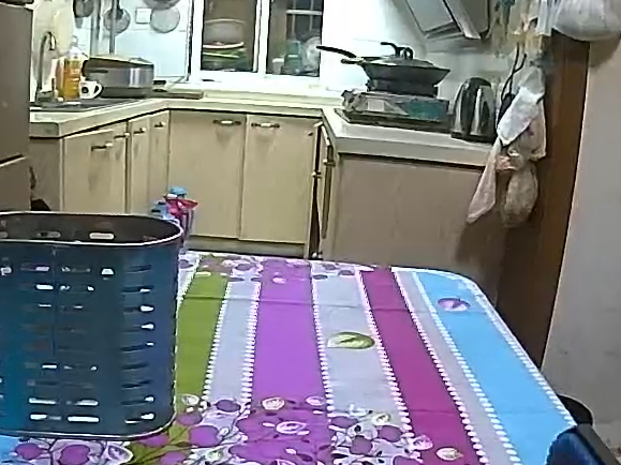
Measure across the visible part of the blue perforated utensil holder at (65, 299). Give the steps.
True size ~ 15.7 cm
Opposite edges: (64, 435), (67, 213)
Size in pixels = sqrt((67 - 64)**2 + (435 - 213)**2) = 222 px
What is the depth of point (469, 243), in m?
1.87
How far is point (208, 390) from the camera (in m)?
0.51
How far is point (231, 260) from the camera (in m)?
0.83
